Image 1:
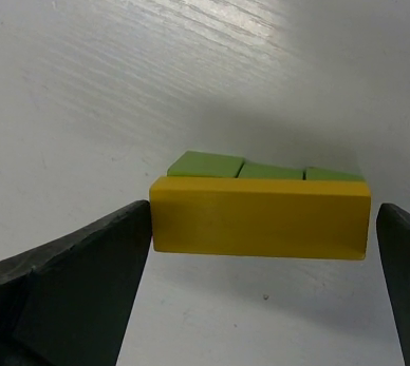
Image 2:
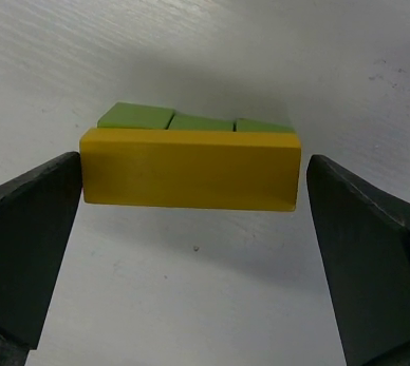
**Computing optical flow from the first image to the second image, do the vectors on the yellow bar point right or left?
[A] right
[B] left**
B

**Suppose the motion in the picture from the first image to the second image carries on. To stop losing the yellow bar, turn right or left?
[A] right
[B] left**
B

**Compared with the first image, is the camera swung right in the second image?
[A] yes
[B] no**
A

